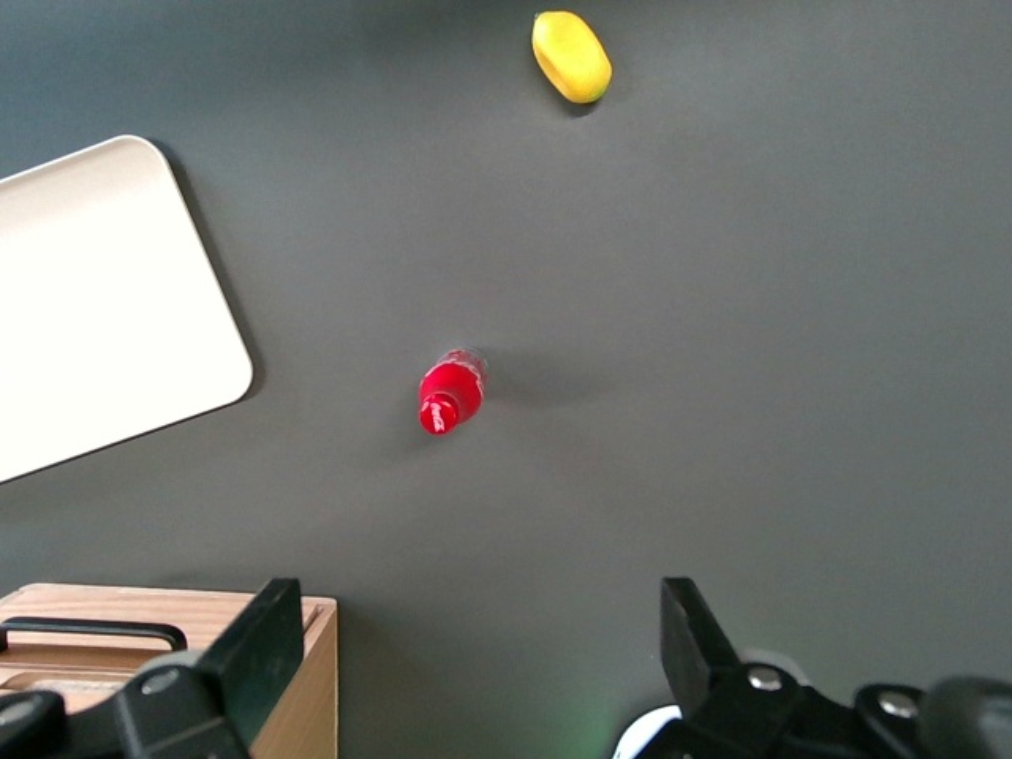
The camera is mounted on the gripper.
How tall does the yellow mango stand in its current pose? About 45 mm.
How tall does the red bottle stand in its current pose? About 175 mm.
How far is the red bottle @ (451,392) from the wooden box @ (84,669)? About 437 mm.
